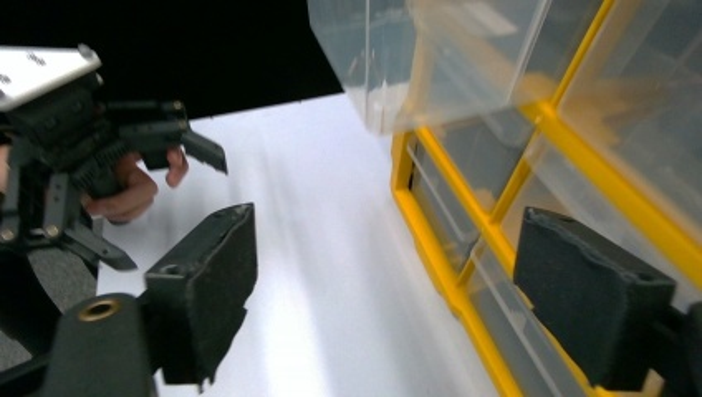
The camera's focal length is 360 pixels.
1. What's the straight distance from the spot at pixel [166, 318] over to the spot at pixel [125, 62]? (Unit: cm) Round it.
It comes to 110 cm.
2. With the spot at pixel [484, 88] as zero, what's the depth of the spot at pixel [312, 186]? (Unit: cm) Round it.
Depth difference is 27 cm.
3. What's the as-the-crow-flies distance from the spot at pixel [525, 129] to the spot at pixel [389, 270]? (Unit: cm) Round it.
~21 cm
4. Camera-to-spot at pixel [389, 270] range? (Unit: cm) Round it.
That's 36 cm.
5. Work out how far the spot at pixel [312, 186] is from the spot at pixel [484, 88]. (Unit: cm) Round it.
Roughly 29 cm.
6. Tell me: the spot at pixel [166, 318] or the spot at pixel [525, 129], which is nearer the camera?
Should be the spot at pixel [166, 318].
